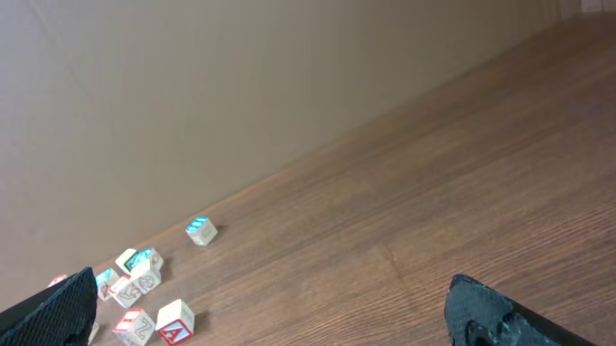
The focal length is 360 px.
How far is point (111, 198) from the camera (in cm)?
64.0
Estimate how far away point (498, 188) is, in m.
0.353
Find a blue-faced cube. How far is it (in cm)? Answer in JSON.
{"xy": [201, 231], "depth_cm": 54.0}
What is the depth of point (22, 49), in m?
0.538
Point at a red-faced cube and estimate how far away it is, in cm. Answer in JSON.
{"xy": [177, 319], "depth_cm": 37.6}
